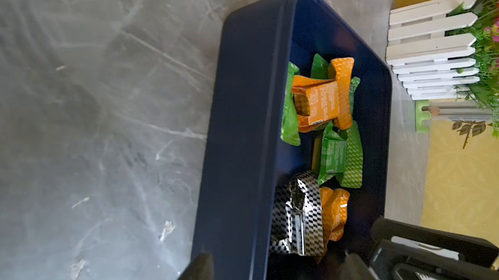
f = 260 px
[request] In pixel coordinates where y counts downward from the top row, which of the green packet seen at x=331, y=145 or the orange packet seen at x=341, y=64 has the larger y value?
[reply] the green packet
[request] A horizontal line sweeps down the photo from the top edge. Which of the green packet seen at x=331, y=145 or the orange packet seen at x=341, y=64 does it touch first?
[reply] the orange packet
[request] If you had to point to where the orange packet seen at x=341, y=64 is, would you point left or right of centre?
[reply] right
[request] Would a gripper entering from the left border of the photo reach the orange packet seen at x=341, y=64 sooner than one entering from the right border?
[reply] no
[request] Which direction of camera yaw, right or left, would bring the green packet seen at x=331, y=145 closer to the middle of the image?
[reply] right
